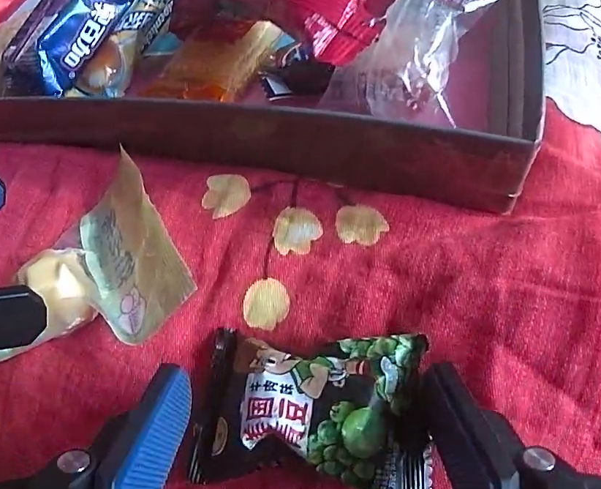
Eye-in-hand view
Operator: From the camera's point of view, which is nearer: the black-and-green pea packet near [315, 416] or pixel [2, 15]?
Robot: black-and-green pea packet near [315, 416]
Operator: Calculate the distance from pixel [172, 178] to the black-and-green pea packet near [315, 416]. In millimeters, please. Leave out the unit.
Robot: 108
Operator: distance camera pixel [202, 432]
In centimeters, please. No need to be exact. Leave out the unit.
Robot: 12
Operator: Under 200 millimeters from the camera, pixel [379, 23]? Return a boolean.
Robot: True
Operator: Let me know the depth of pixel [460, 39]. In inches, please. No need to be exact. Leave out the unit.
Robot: 7
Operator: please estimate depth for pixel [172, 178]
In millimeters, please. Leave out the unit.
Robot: 171
